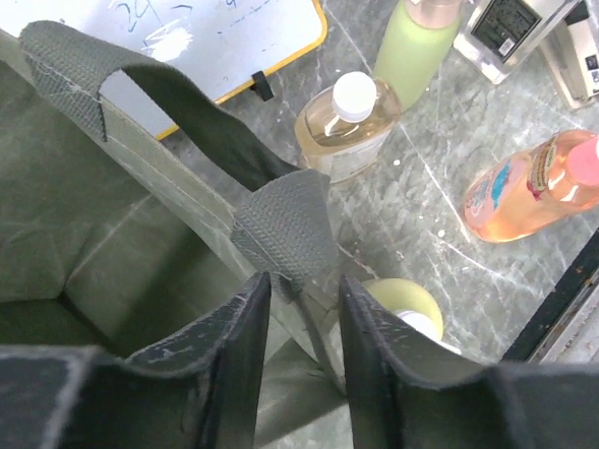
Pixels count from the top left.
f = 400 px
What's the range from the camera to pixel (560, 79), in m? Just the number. 0.458
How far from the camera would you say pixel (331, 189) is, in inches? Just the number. 17.9
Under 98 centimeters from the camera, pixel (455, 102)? Yes.
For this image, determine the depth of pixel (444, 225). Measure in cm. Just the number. 44.6
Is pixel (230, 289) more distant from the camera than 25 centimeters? Yes.
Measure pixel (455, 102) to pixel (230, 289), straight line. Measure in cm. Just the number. 33.7
